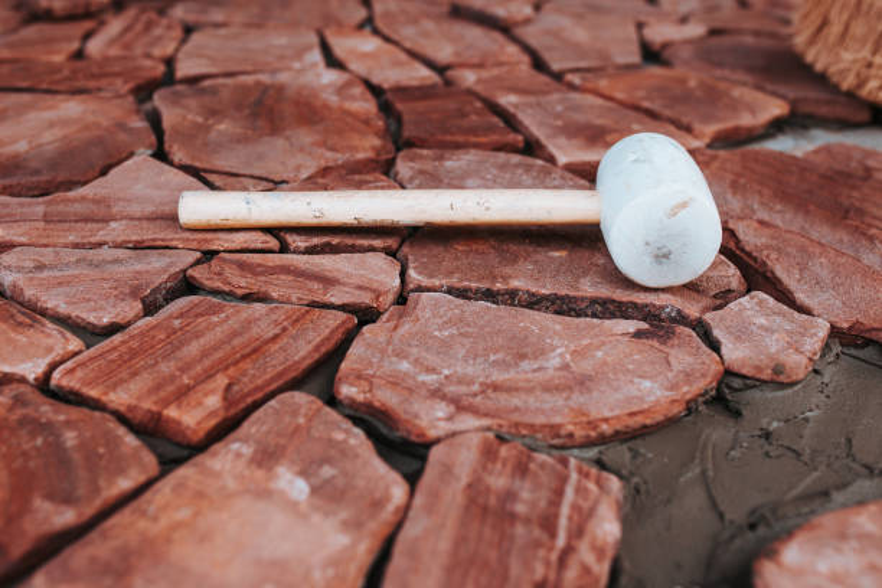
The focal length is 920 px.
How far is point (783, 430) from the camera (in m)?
0.50
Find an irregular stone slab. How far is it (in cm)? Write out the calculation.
Position in the image: (518, 375)
Opposite edges: (339, 369), (719, 375)
Apparent span = sqrt((719 - 339)^2 + (375 - 369)^2) = 380 px
Real span ≈ 20.3 cm
Distance from the camera = focal length * real span / apparent span = 920 * 20.3 / 380 = 49.1 cm
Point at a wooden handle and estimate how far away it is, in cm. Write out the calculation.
Position in the image: (385, 209)
Opposite edges: (177, 209), (598, 206)
Apparent span = sqrt((598 - 177)^2 + (209 - 206)^2) = 421 px
Real span ≈ 26.2 cm
Distance from the camera = focal length * real span / apparent span = 920 * 26.2 / 421 = 57.3 cm
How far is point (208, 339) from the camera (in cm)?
50.2
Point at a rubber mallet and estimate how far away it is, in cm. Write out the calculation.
Position in the image: (624, 211)
Opposite edges: (179, 206), (715, 211)
Apparent span = sqrt((715 - 179)^2 + (211 - 206)^2) = 536 px
Real span ≈ 32.2 cm
Distance from the camera = focal length * real span / apparent span = 920 * 32.2 / 536 = 55.3 cm
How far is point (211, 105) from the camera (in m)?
0.72
